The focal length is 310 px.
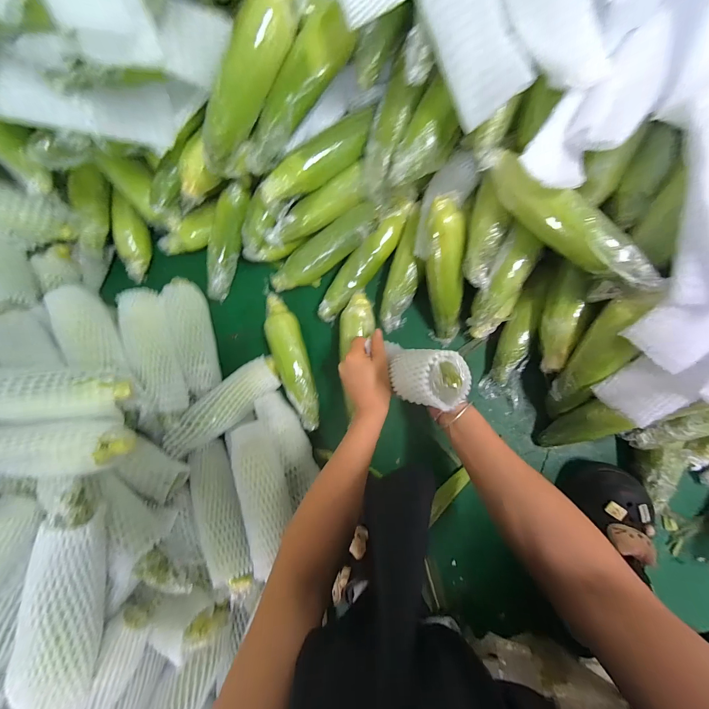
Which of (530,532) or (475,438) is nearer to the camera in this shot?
(530,532)

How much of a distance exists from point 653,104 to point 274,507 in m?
0.632

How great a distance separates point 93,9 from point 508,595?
85.0 cm

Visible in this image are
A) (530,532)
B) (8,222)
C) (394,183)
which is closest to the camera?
(530,532)

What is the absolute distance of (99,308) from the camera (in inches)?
18.68

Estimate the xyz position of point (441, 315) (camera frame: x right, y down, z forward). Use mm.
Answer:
(141, -64, 498)

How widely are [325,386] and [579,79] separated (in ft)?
1.739

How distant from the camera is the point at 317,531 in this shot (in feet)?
1.047

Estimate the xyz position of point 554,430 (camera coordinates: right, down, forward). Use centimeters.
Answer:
(30.1, 11.5, 46.3)

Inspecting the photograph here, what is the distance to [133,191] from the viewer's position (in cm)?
52.1

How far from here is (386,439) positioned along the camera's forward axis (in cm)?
53.4

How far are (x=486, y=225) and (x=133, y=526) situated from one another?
23.87 inches

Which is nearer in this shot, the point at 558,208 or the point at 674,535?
the point at 558,208

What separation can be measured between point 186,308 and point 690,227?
2.237 ft

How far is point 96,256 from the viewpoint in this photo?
1.875ft

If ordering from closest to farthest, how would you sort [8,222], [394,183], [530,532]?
[530,532] < [394,183] < [8,222]

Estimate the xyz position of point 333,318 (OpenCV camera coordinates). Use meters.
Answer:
(-0.036, -0.064, 0.541)

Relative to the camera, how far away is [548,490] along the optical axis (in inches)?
12.22

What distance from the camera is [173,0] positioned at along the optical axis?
12.86 inches

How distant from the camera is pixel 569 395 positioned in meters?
0.431

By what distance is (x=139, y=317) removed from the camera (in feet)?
1.647

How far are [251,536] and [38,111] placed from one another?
57.5 cm

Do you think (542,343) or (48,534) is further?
(542,343)
